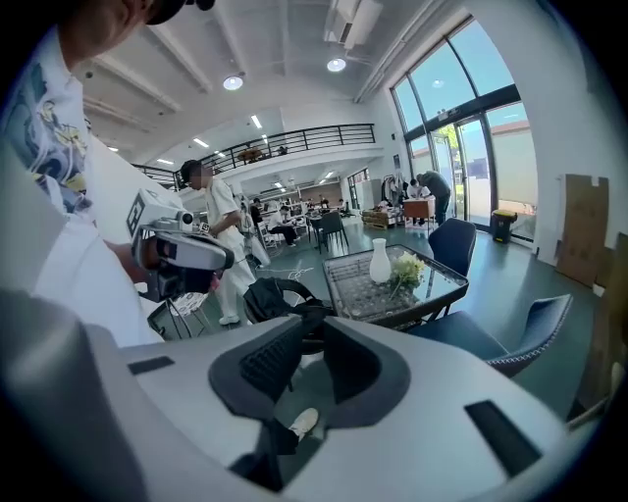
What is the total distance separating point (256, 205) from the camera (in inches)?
183.37

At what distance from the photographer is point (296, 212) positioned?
199.95 inches

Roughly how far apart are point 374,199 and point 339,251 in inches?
135.03

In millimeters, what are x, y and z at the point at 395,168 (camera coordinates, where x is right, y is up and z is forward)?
(2816, 2675, 4260)

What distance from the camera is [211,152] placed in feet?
14.369

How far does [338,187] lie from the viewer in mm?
6238

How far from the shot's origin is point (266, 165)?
4.483 meters

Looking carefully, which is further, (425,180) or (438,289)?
(425,180)

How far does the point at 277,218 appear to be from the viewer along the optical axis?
4367 mm

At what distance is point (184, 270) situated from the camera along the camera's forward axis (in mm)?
163

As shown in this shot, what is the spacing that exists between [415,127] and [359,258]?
4.874m

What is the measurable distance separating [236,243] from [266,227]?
11.198 ft

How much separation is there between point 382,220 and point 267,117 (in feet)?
17.469

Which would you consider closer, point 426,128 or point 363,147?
point 426,128

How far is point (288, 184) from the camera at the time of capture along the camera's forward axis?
5.409 m

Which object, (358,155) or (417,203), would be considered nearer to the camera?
(417,203)

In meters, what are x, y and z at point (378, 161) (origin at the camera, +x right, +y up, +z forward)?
(2.557, 3.351, 5.008)
